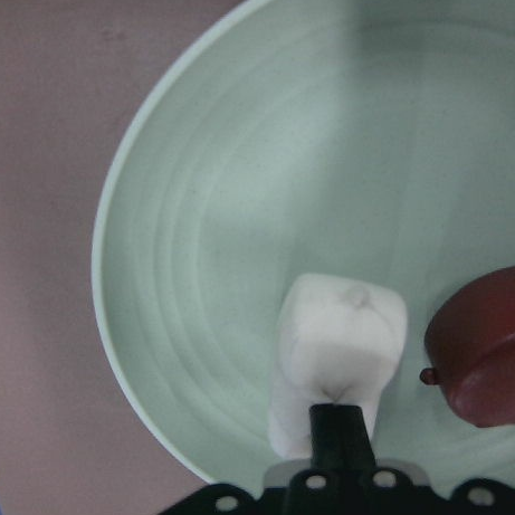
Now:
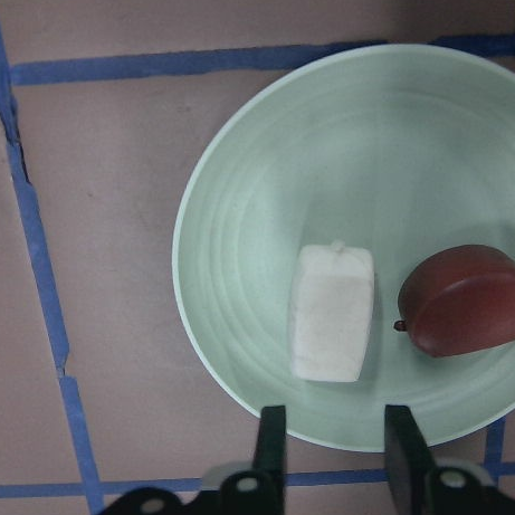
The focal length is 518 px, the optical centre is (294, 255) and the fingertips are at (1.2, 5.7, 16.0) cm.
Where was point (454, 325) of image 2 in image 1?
[511, 387]
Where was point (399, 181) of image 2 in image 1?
[442, 167]
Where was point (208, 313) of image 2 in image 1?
[151, 345]
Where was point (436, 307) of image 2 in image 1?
[488, 363]
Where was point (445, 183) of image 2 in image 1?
[508, 173]
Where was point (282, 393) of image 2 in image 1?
[264, 456]
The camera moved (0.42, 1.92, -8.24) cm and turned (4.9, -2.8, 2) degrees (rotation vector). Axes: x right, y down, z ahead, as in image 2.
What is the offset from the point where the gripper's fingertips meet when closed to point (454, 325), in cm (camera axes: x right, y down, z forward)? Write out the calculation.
Same point in image 1: (511, 387)
Lens distortion: small
Corrected for the turn = (511, 387) rotated by (-4.9, 2.8, -2) degrees = (553, 430)
Shift in y = 430 - 325 = 105 px
Pixels from centre = 430 - 255 = 175 px
Depth = (focal length * move down - pixels from centre * move ahead) / shift = (518 * 1.92 - 175 * (-8.24)) / 105 = (994.56 - (-1442)) / 105 = 2436.56 / 105 = 23.2 cm
Right of the camera = (x - centre x) * depth / focal length = (454 - 294) * 23.2 / 518 = 7.2 cm
Down from the camera = (y - centre y) * depth / focal length = (325 - 255) * 23.2 / 518 = 3.1 cm
Offset = (right, down, depth) - fingertips = (7.2, 3.1, 23.2) - (1.2, 5.7, 16.0) = (6.0, -2.6, 7.2) cm
Between the fingers? no
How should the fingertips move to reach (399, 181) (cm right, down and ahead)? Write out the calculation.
Same point in image 1: (442, 167)
Lens distortion: small
Corrected for the turn = (442, 167) rotated by (-4.9, 2.8, -2) degrees = (466, 206)
Shift in x = 466 - 399 = 67 px
Pixels from centre = 466 - 294 = 172 px
Depth = (focal length * move right - pixels from centre * move ahead) / shift = (518 * 0.42 - 172 * (-8.24)) / 67 = (217.56 - (-1417.28)) / 67 = 1634.84 / 67 = 24.4 cm
Right of the camera = (x - centre x) * depth / focal length = (399 - 294) * 24.4 / 518 = 4.9 cm
Down from the camera = (y - centre y) * depth / focal length = (181 - 255) * 24.4 / 518 = -3.5 cm
Offset = (right, down, depth) - fingertips = (4.9, -3.5, 24.4) - (1.2, 5.7, 16.0) = (3.7, -9.2, 8.4) cm
Between the fingers? no
